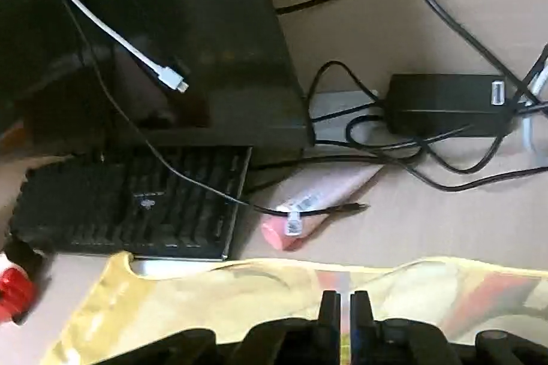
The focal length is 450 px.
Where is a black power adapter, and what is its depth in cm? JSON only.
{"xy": [421, 105], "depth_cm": 32.3}
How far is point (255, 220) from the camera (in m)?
0.298
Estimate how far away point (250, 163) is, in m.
0.337
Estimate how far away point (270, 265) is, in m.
0.271
